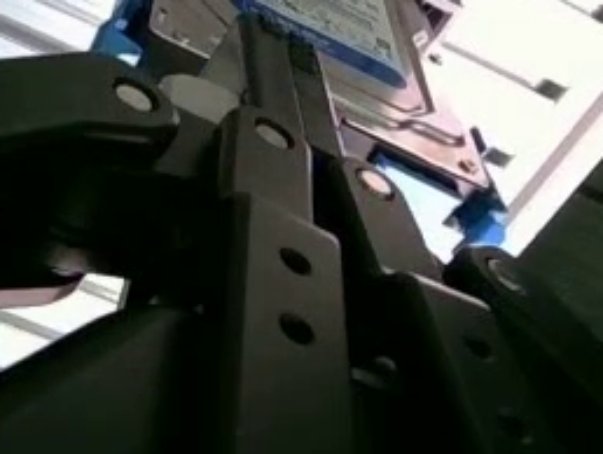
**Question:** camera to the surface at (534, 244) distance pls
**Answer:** Maybe 1.504 meters.

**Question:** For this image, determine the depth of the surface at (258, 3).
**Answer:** Approximately 0.257 meters.

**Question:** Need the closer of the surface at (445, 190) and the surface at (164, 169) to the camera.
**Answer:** The surface at (164, 169) is closer to the camera.

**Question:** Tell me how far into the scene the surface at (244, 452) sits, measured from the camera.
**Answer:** About 0.070 meters from the camera.

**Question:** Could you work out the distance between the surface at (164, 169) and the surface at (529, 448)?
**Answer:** Around 0.052 meters, point to point.

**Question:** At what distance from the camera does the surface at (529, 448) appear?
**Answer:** Its depth is about 0.087 meters.

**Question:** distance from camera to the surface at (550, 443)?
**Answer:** 0.089 meters or so.

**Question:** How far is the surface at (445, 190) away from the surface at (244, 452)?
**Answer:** Around 0.183 meters.

